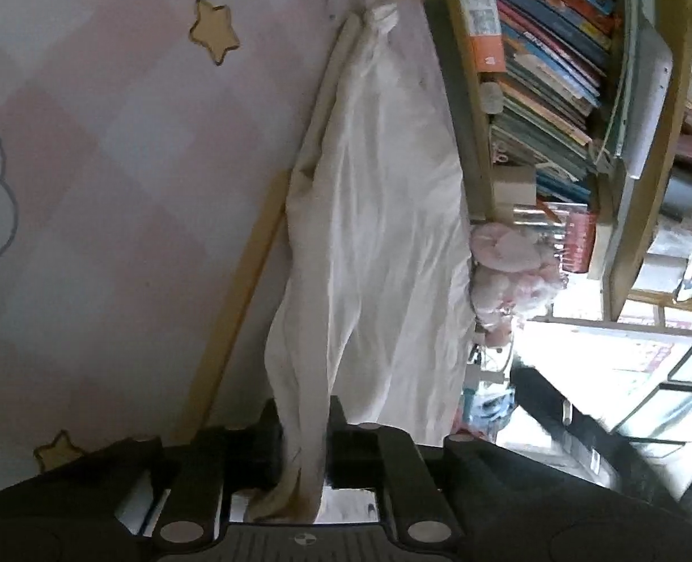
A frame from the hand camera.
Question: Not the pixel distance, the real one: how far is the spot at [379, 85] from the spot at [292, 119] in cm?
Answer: approx. 7.9 cm

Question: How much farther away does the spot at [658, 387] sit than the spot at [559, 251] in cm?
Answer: approx. 66.1 cm

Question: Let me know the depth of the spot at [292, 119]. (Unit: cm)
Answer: approx. 16.2 cm

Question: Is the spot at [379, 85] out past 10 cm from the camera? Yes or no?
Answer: yes

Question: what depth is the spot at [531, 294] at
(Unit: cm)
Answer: approx. 68.7 cm

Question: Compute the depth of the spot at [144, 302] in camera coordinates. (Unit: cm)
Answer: approx. 10.1 cm

